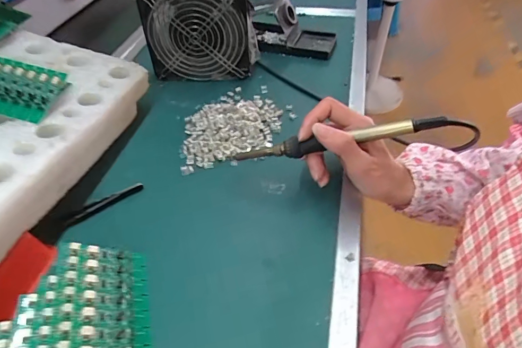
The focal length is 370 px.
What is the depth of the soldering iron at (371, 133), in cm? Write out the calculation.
Edge pixels: (238, 153), (476, 143)
Real size across the line of sight ≈ 22.4 cm
Size in the image = √((476 − 238)² + (153 − 143)²) = 238 px
Depth = focal length × real size / size in the image = 370 × 22.4 / 238 = 34.8 cm
